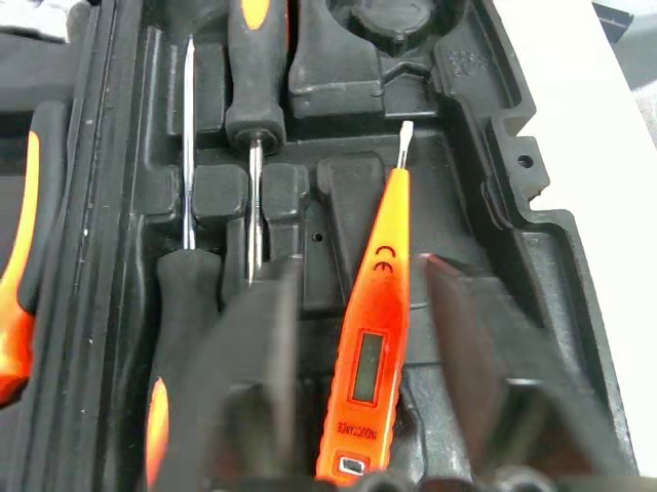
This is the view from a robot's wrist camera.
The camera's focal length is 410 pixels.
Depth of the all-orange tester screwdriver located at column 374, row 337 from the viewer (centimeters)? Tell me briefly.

Estimated at 10.7 cm.

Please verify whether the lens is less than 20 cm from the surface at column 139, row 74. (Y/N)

Y

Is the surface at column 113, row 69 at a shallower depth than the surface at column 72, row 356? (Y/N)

N

